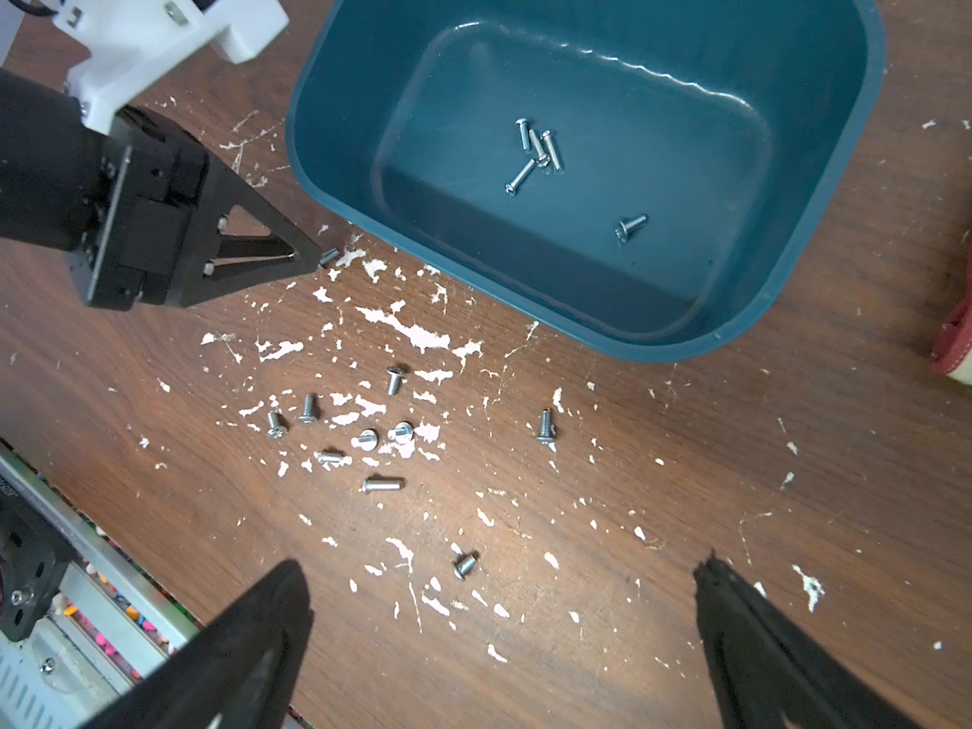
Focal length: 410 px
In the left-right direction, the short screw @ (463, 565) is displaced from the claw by 1.9 centimeters to the left.
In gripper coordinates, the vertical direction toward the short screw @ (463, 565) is down.
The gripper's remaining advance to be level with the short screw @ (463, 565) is 8.9 centimeters.
